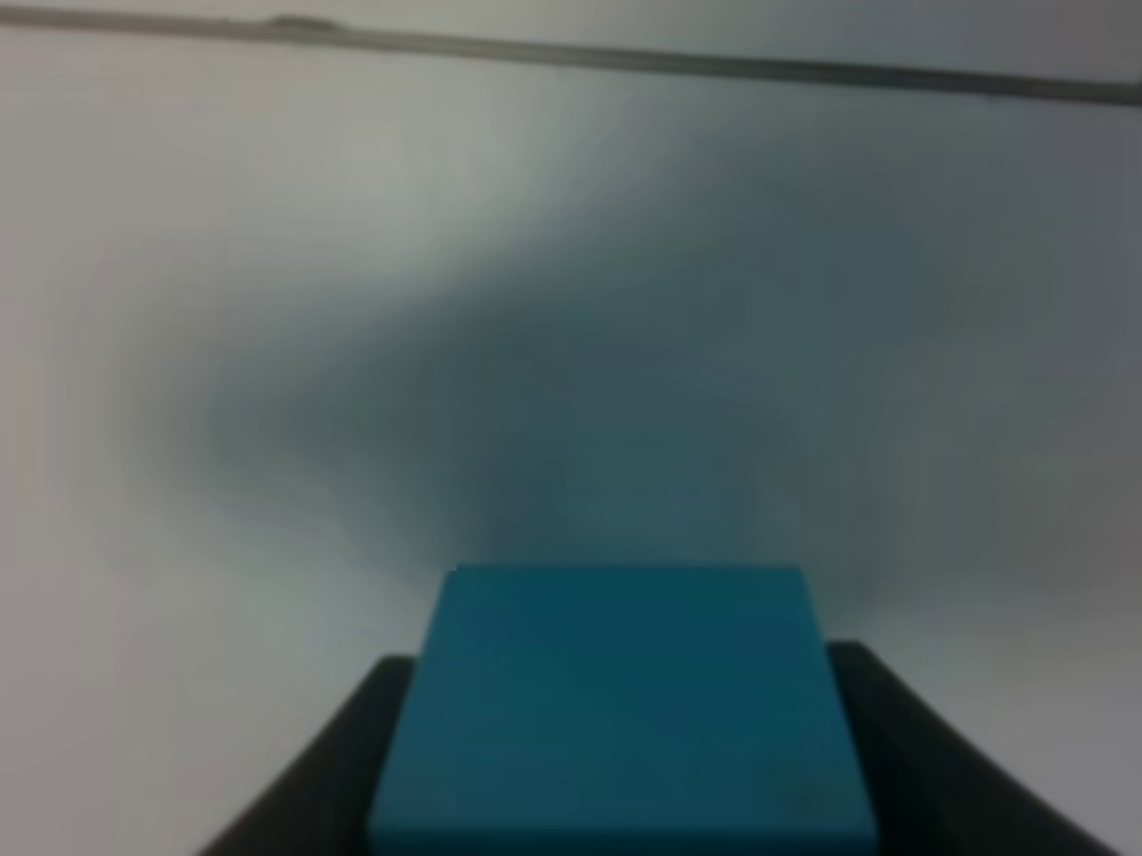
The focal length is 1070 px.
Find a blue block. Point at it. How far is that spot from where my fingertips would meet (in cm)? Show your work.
Where the fingertips would meet: at (609, 710), depth ≈ 12.0 cm
Blue block: at (600, 712), depth ≈ 9.8 cm
Forward = object depth - fingertip depth = 9.8 - 12.0 = -2.2 cm
Right of the fingertips ≈ -0.2 cm
Down from the fingertips ≈ -0.5 cm
Total distance = √(forward² + right² + down²) = √((-2.2)² + (-0.2)² + (-0.5)²) = 2.3 cm
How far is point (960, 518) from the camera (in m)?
0.139
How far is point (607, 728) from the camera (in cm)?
9.6
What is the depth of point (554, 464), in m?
0.141
